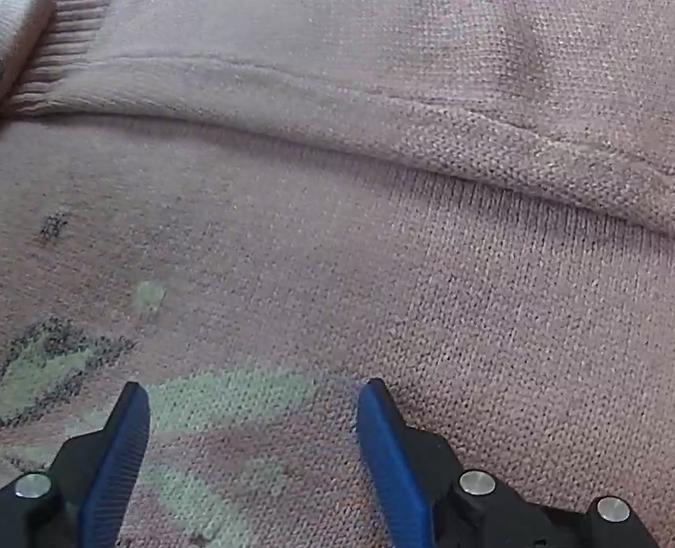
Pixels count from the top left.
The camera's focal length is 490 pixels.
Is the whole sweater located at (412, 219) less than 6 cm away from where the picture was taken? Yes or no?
No
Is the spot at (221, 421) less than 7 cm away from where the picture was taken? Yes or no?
No
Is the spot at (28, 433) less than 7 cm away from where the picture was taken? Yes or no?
No
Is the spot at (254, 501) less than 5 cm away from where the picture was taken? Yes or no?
No
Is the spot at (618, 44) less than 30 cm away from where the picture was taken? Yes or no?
Yes
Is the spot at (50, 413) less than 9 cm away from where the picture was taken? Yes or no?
No
